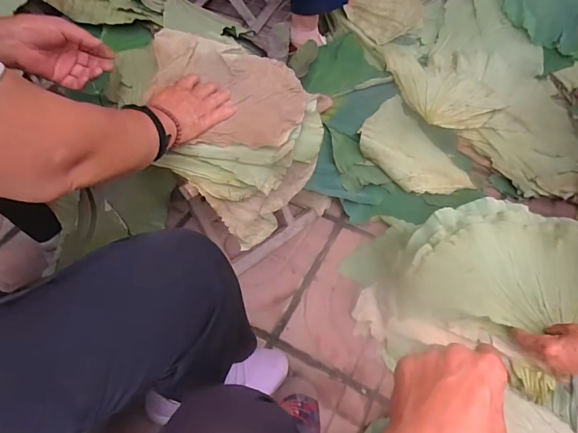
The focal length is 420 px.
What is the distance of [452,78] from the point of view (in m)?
1.119

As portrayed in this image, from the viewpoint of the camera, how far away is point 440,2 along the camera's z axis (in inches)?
50.56

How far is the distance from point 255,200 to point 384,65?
2.254 feet

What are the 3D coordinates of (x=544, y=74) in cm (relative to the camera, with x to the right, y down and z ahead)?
(69.6, -38.6, 114.7)

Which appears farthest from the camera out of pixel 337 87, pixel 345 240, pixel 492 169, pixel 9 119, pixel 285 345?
pixel 337 87

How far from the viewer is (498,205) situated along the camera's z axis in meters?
0.793

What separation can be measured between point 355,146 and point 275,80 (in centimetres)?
38.7

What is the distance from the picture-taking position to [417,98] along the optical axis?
1.055 m

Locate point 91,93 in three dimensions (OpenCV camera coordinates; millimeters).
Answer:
(-435, -272, 929)

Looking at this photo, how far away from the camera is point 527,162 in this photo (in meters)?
0.981

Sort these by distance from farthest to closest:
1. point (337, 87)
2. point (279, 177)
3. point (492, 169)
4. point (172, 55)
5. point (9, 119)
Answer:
point (337, 87) → point (492, 169) → point (172, 55) → point (279, 177) → point (9, 119)

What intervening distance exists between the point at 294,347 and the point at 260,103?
1.452 feet

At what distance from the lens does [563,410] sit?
0.711 metres

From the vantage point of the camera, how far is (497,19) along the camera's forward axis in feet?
3.894

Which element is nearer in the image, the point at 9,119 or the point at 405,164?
the point at 9,119

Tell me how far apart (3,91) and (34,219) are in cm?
56.0

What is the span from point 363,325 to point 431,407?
1.710 ft

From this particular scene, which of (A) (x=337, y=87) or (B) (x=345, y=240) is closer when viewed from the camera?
(B) (x=345, y=240)

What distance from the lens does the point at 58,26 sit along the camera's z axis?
1.818 feet

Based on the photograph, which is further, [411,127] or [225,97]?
[411,127]

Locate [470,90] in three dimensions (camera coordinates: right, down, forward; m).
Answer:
(0.475, -0.330, 1.103)

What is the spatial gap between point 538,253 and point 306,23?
82.2cm

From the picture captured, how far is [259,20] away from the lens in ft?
4.609
